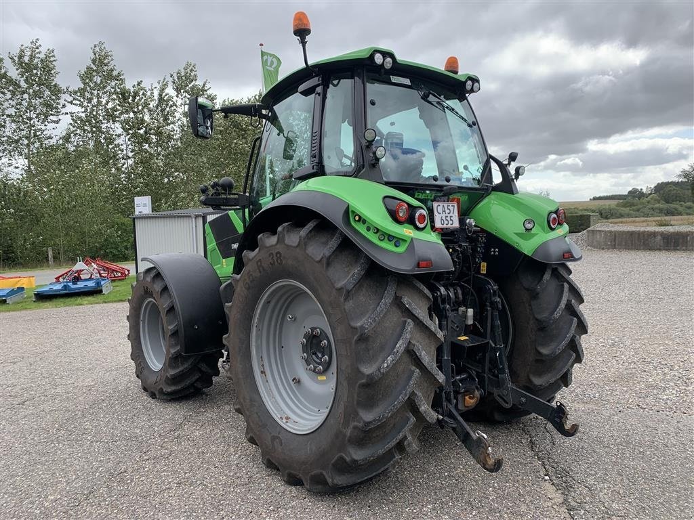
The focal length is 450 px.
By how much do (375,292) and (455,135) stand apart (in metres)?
1.65

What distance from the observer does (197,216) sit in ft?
45.3

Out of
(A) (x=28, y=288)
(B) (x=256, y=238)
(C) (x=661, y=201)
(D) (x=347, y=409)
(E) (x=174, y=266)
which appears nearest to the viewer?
(D) (x=347, y=409)

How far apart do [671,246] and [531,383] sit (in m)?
16.0

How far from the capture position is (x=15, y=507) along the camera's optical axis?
2486 millimetres

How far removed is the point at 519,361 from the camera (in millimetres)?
3080

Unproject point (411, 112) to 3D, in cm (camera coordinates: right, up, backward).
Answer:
(43, 99, -307)

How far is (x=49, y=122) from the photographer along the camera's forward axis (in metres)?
26.5

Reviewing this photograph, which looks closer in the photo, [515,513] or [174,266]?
[515,513]

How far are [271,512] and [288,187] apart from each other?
212cm

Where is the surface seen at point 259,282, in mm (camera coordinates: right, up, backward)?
(-527, -133, -2752)

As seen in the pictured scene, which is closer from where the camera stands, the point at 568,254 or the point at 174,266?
the point at 568,254

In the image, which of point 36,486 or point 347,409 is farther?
point 36,486

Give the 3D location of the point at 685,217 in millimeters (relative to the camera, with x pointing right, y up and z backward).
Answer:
(14939, 1869, -20078)

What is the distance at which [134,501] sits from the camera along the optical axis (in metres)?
2.50

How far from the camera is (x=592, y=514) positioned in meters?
2.26

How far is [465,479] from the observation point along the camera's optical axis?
102 inches

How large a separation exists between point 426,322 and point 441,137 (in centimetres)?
157

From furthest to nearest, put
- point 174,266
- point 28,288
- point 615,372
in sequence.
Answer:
1. point 28,288
2. point 615,372
3. point 174,266

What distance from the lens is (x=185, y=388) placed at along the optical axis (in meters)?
3.82

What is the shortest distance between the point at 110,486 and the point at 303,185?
2082 mm

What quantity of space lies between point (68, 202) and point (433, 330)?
2181cm

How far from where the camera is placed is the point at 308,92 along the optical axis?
123 inches
